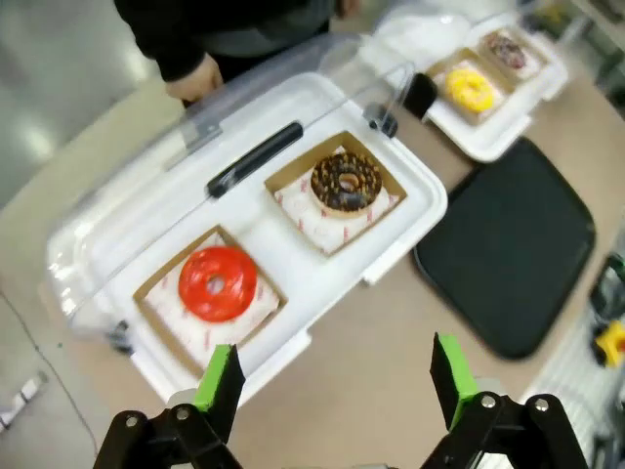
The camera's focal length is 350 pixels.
From the lens, the point at (526, 178) is about 52.2 centimetres away.
From the point at (526, 178) to the point at (541, 95) it is 20.9 centimetres.
When the point at (163, 444) and the point at (541, 95) are compared by camera distance, the farther is the point at (541, 95).
Between the point at (253, 403) and the point at (548, 444), the one lying at greater depth is the point at (253, 403).
The real-world distance between the point at (253, 403) and the point at (227, 147) is approximately 29.7 centimetres.
